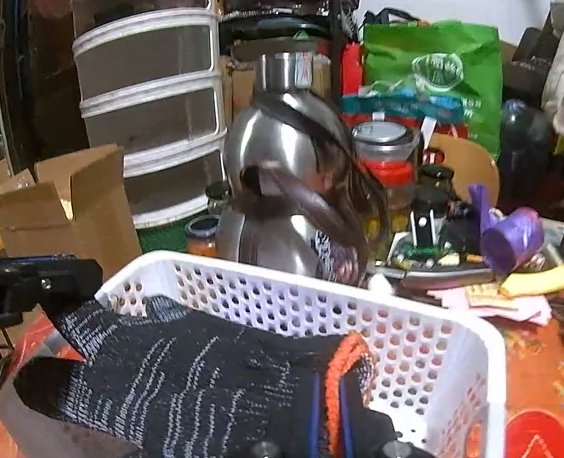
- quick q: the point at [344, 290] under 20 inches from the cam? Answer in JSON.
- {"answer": true}
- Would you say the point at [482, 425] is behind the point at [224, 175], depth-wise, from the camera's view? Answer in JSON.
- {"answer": false}
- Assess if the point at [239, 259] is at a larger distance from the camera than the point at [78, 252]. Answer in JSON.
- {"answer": false}
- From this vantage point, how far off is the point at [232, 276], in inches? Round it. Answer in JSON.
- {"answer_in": 11}
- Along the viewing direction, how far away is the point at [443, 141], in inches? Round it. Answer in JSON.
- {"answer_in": 31}
